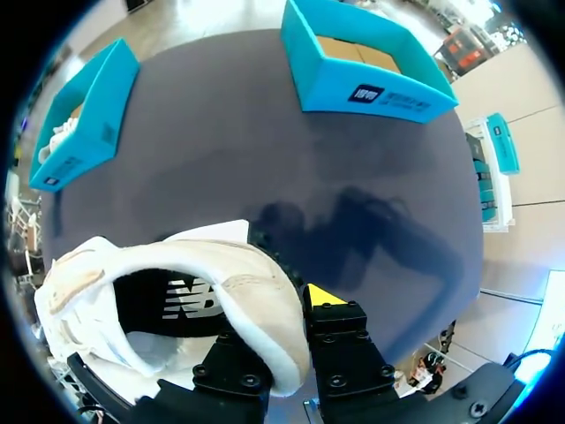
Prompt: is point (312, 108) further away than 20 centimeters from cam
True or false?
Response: true

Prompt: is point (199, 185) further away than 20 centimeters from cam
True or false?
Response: true

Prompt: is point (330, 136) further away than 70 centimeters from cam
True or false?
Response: false

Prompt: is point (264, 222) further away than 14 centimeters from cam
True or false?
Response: true

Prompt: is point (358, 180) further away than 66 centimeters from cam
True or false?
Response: false

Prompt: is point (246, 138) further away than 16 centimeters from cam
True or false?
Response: true

